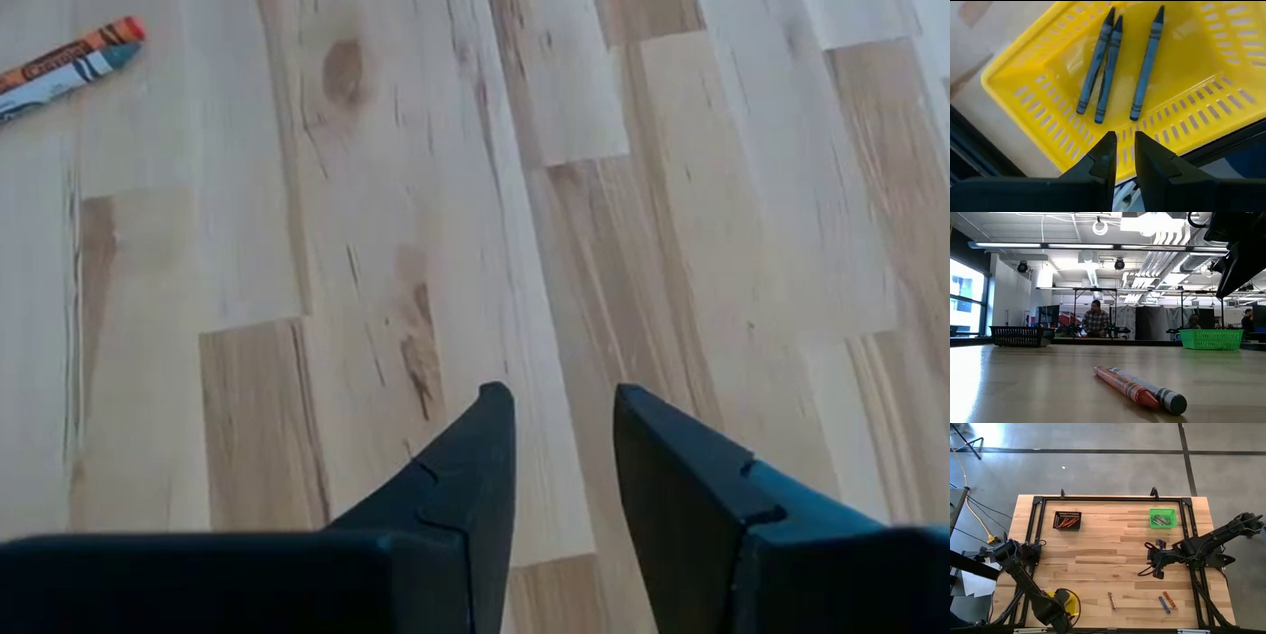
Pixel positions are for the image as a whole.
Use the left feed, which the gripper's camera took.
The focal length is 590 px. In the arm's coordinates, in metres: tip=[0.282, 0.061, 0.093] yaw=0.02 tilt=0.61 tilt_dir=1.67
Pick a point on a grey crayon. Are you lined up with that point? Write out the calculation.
Grey crayon: pixel (33, 84)
Spot straight below the gripper: (561, 432)
Gap right in the image ≈ -0.214 m
Gap up in the image ≈ 0.138 m
Image right, in the arm's axes = (cos(yaw), sin(yaw)) = (cos(0.02), sin(0.02)) = (1.000, 0.020)
Image up, in the arm's axes = (-sin(yaw), cos(yaw)) = (-0.020, 1.000)
Move = gap right * image right + gap up * image up = -0.214 * (1.000, 0.020) + 0.138 * (-0.020, 1.000) = (-0.217, 0.134) m
New position = tip + move = (0.282, 0.061) + (-0.217, 0.134) = (0.065, 0.195) m
Length of the move = sqrt((-0.217)^2 + 0.134^2) = 0.255 m
Lined up (within 0.02 m)? 0.255 >= 0.02, so no
